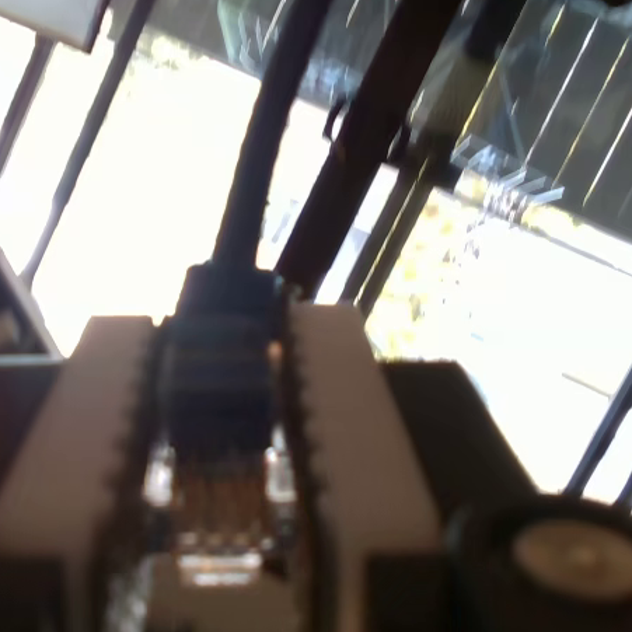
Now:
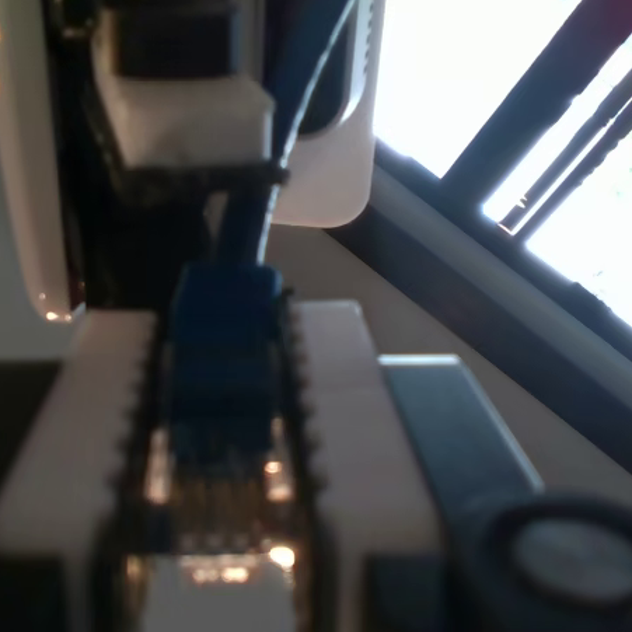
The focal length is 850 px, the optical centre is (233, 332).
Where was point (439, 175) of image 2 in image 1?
hidden
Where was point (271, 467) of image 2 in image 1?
moved
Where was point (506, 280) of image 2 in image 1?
hidden
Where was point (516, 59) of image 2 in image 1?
hidden
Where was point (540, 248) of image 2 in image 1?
hidden
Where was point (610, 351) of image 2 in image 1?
hidden
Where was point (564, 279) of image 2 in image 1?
hidden
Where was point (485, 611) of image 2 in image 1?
on the gripper
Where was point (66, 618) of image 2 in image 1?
on the gripper
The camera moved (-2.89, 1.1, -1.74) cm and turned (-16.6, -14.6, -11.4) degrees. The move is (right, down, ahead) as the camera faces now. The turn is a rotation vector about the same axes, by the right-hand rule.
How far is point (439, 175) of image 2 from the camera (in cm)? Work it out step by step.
Match in image 1: hidden, so can't triangulate
Depth ≈ 235.3 cm
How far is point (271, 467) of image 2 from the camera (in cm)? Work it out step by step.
Match in image 1: it moved, so can't triangulate
Depth ≈ 9.5 cm
